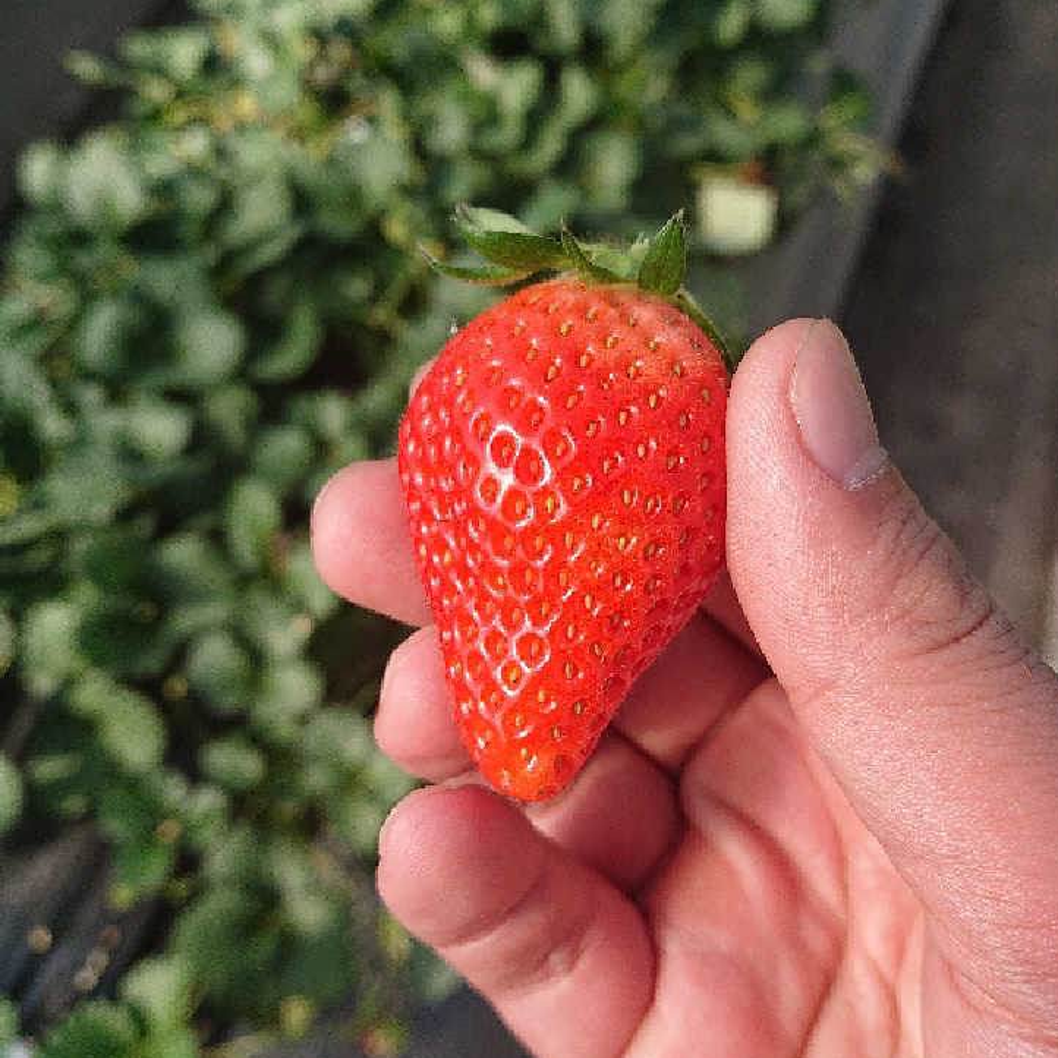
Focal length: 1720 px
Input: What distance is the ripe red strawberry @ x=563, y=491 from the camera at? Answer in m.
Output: I'd estimate 0.16 metres.
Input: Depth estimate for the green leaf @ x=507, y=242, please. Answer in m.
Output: Approximately 0.17 metres.
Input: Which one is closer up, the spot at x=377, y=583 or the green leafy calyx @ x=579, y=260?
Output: The green leafy calyx @ x=579, y=260 is closest.
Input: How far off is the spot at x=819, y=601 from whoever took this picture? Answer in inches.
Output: 6 inches.
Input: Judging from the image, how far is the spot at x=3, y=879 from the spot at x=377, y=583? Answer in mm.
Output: The distance is about 89 millimetres.
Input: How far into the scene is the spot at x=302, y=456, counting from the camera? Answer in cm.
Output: Approximately 25 centimetres.
